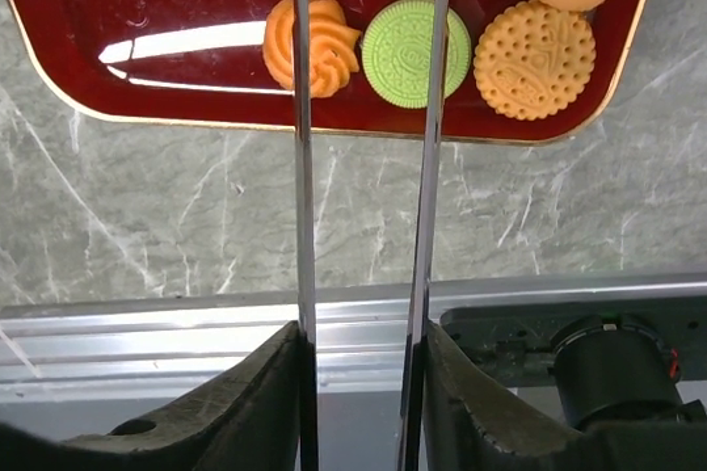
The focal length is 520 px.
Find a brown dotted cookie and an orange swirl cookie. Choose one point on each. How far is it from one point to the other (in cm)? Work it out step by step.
Brown dotted cookie: at (535, 50), depth ≈ 20.5 cm
Orange swirl cookie: at (335, 62), depth ≈ 21.2 cm
Difference in the image plane ≈ 8.1 cm
Depth difference = 21.2 - 20.5 = 0.7 cm
Total distance = sqrt(difference in the image plane^2 + depth difference^2) = sqrt(8.1^2 + 0.7^2) = 8.1 cm
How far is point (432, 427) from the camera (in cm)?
10.9
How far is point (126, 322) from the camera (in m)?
0.342
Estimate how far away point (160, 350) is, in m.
0.359
